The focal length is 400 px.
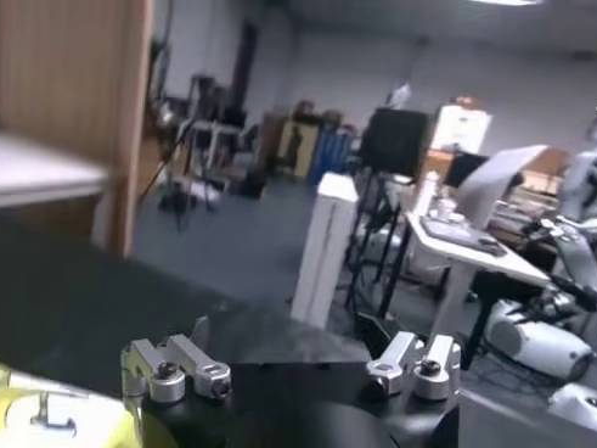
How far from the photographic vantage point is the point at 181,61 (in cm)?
621.8

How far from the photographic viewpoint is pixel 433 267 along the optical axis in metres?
3.433

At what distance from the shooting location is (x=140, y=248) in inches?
105.89

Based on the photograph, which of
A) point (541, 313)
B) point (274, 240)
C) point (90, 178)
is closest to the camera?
point (90, 178)

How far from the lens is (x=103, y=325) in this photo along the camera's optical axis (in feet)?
1.424

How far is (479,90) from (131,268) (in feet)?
24.651

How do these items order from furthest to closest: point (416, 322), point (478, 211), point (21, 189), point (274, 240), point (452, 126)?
point (452, 126), point (274, 240), point (416, 322), point (478, 211), point (21, 189)

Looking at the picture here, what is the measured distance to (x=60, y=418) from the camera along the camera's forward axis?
26.7 cm

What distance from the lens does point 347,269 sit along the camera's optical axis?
3.412 metres

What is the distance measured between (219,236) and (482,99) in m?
5.643

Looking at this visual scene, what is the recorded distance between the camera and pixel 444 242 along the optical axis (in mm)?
1338

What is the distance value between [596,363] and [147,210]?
11.721 ft

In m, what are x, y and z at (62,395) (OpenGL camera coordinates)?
(-0.180, -0.130, -0.287)

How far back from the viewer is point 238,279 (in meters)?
2.645

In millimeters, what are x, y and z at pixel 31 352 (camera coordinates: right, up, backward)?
(-258, -124, -361)

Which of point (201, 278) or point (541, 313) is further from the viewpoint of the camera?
point (201, 278)

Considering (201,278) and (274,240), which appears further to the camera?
(274,240)

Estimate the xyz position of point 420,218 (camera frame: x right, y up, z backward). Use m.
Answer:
(0.489, 0.022, -1.673)

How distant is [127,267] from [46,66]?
4.308 ft

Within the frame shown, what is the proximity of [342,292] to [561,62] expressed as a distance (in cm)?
624.4

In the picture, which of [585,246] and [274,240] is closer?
[585,246]

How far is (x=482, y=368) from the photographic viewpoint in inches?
90.38

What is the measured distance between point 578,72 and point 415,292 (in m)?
5.735
